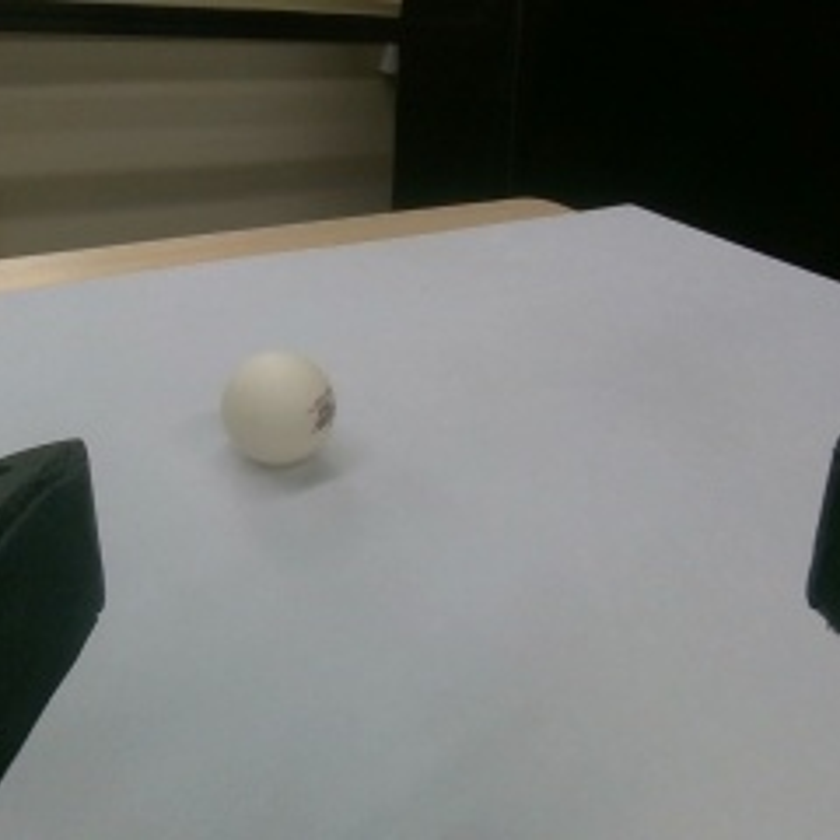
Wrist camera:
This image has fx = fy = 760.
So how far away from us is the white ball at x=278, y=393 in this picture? 25 centimetres.
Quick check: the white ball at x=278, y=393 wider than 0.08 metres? No.
